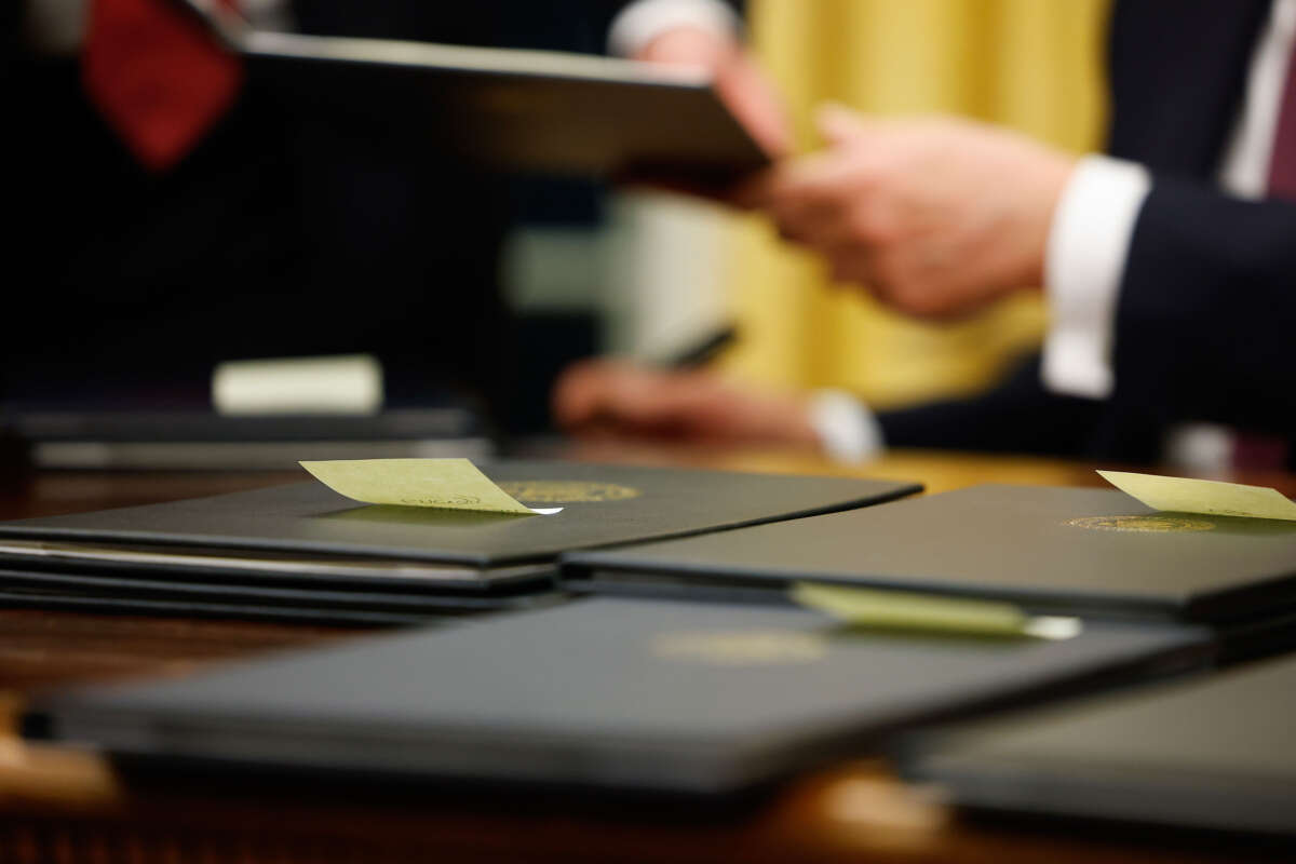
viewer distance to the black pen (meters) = 1.30
